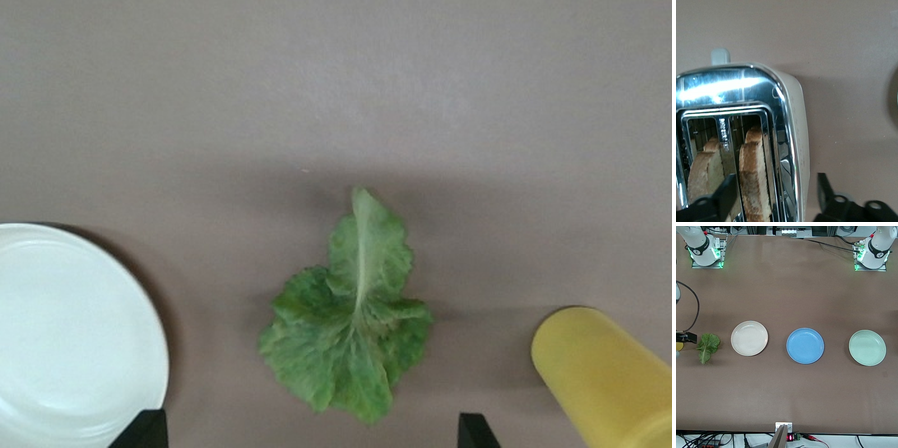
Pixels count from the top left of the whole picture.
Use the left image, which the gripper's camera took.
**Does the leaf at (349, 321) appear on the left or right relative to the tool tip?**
right

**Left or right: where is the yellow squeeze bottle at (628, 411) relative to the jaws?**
right

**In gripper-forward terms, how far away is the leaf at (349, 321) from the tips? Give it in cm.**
about 19.1 centimetres

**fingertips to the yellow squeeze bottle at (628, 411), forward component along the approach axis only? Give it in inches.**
about 2.9 inches

